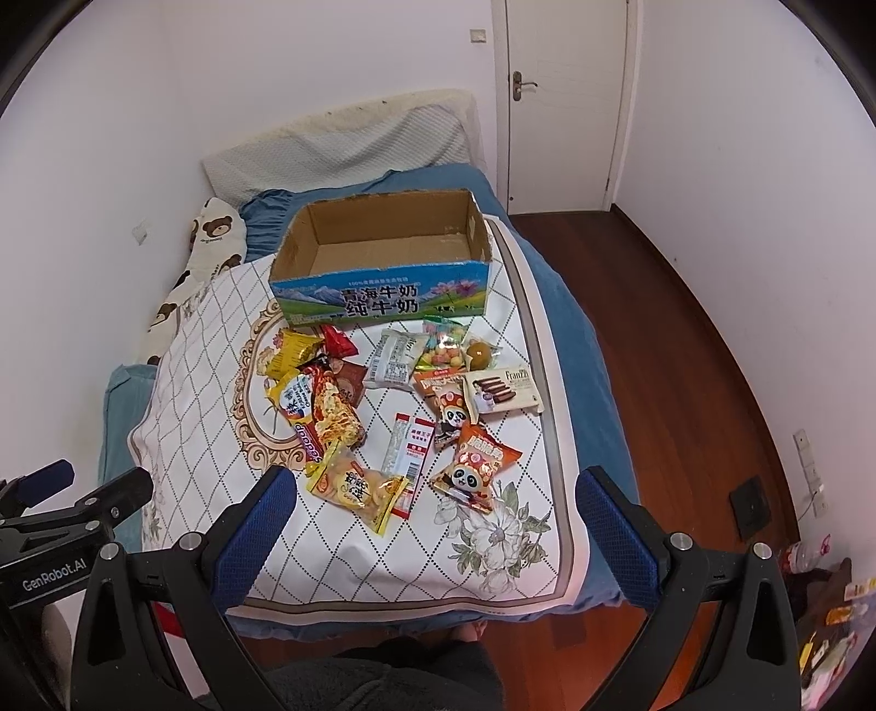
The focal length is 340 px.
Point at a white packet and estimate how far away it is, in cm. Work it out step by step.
Location: (397, 354)
Edge pixels: (373, 352), (414, 367)
Apparent size = √((414 - 373)² + (367 - 352)²) = 44 px
Real size ≈ 7.1 cm
Depth = focal length · real size / apparent size = 340 · 7.1 / 44 = 54.9 cm
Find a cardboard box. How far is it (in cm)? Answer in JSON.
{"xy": [390, 255], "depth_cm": 65.0}
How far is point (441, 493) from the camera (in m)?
0.43
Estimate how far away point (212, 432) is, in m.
0.51
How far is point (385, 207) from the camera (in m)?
0.62
